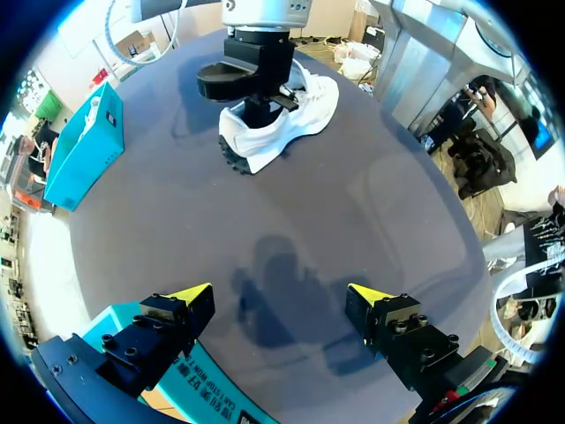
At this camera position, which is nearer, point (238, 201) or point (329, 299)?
point (329, 299)

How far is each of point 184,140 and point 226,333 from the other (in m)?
0.391

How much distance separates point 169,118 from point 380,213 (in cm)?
53.8

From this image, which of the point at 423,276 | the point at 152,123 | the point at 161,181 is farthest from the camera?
the point at 152,123

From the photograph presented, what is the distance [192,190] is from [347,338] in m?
0.378

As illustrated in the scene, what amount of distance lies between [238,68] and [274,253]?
0.262 meters

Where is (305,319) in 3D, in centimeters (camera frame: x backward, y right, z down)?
(-25.8, 3.7, 16.0)

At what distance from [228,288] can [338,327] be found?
0.618 ft

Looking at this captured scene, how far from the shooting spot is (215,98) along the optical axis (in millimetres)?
166

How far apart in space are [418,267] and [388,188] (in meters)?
0.164

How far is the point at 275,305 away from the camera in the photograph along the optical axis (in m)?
0.264

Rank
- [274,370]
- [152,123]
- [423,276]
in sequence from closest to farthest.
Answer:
[274,370], [423,276], [152,123]

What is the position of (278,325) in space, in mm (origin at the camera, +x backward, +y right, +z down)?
(-255, -4, 170)

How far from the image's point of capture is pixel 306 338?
0.815 feet

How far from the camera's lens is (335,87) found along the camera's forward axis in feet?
1.046

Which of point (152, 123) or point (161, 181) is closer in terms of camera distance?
point (161, 181)

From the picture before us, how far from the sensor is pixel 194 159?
33.5 centimetres

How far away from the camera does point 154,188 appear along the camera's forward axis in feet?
1.047

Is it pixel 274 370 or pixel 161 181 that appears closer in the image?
pixel 274 370

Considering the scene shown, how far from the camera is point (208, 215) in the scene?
0.303m

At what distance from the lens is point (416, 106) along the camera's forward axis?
507 mm

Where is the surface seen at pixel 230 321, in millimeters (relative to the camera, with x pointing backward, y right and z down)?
(-256, -80, 166)

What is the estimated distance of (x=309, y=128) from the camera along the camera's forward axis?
12.81 inches
